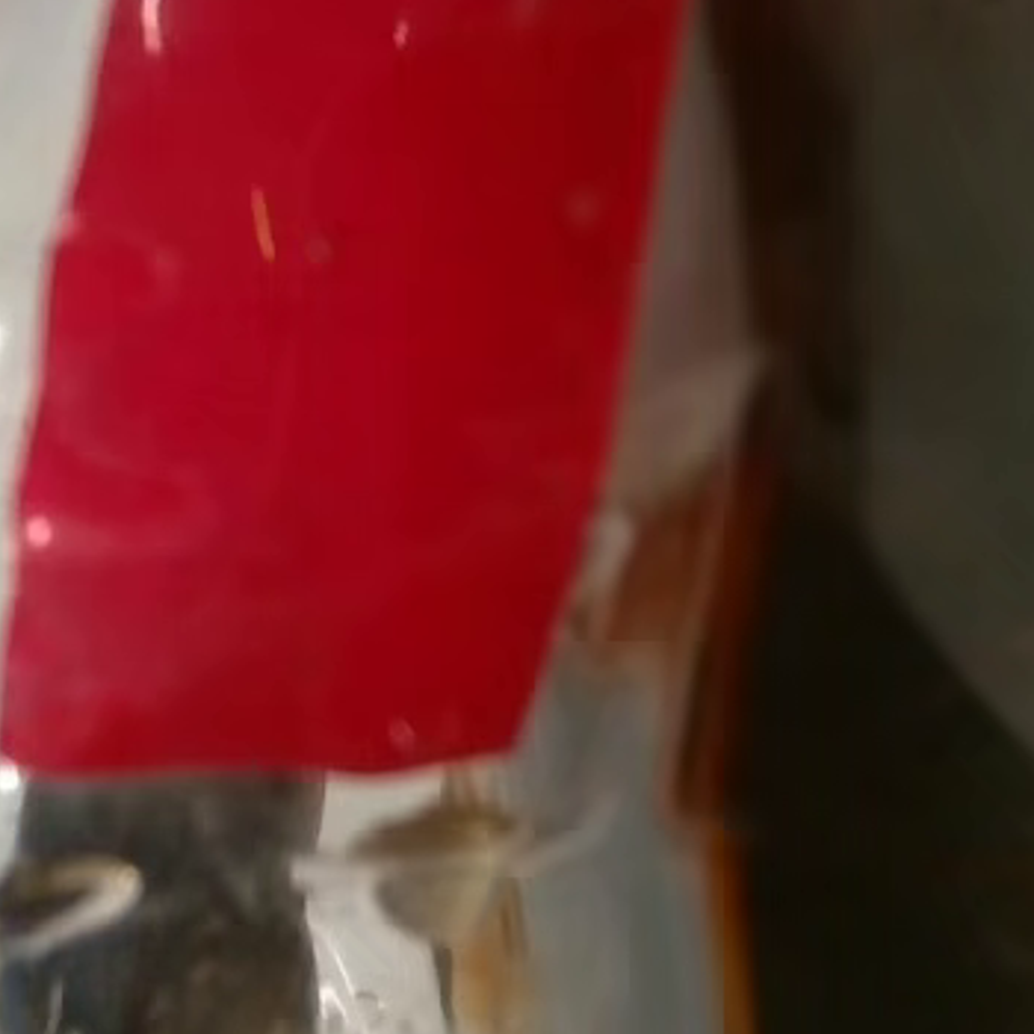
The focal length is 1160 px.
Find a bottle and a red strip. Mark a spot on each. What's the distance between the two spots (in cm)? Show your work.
Bottle: pixel (506, 565), depth ≈ 9.9 cm
Red strip: pixel (341, 264), depth ≈ 10.3 cm
Offset in the image plane ≈ 3.0 cm
Depth offset = 10.3 − 9.9 = 0.4 cm
Distance = √(offset in the image plane² + depth offset²) = √(3.0² + 0.4²) = 3.0 cm
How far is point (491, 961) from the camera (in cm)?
8.5
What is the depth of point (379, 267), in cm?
10.4
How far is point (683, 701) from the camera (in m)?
0.10
